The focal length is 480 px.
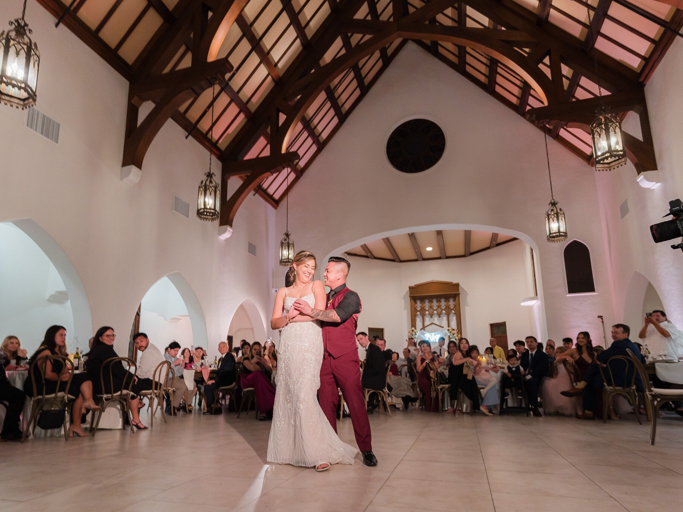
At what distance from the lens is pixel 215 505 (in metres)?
2.04

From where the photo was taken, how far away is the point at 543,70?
29.1 ft

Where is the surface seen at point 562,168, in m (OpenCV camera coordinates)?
(4.50, -1.78, 9.90)

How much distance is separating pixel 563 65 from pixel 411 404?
6528 millimetres

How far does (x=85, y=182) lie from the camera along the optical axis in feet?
19.9

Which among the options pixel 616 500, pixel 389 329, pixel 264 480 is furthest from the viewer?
pixel 389 329

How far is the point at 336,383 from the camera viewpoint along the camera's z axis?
322cm

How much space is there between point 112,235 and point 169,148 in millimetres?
2224

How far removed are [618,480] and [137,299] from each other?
6.40 meters

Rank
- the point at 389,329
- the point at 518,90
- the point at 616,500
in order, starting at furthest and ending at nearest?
the point at 389,329 > the point at 518,90 > the point at 616,500

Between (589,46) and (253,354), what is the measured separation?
697cm

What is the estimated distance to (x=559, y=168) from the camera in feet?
32.6

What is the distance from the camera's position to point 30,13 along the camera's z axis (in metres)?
5.28

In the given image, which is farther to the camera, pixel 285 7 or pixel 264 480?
pixel 285 7

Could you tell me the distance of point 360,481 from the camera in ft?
8.31

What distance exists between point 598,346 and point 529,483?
522 centimetres

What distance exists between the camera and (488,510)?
2.00m

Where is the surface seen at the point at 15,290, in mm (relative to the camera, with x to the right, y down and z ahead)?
(-6239, 653, 8931)

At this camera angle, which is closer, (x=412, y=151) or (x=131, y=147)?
(x=131, y=147)

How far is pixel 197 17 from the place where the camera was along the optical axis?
680 centimetres

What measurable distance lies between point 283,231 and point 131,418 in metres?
7.44

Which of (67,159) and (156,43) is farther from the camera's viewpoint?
(156,43)

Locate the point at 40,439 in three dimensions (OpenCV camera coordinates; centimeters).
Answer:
(-266, 163, 413)
